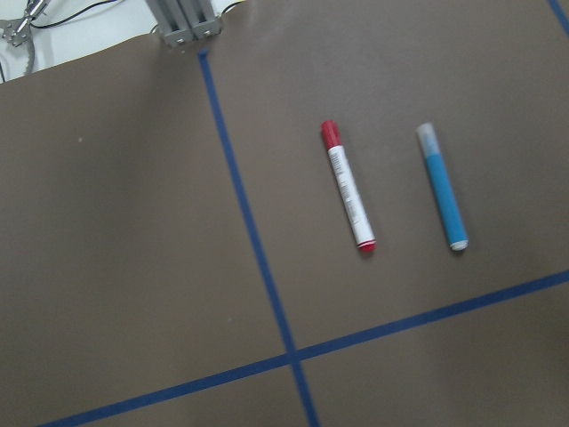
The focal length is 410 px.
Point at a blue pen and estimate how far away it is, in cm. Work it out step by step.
Location: (449, 211)
Edge pixels: (422, 125), (461, 250)
Apparent size = sqrt((461 - 422)^2 + (250 - 125)^2) = 131 px
Physical size ≈ 13.7 cm
Depth = focal length * physical size / apparent size = 410 * 13.7 / 131 = 42.9 cm
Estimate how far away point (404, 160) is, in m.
0.428
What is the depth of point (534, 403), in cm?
35.7
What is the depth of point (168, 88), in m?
0.480
